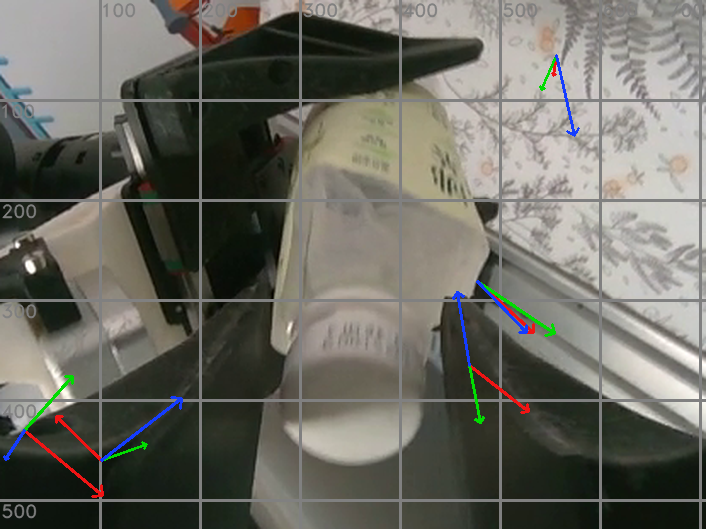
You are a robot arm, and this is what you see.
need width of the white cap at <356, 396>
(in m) 0.03 m
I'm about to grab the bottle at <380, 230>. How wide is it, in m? 0.05 m
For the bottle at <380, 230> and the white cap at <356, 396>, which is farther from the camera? The bottle
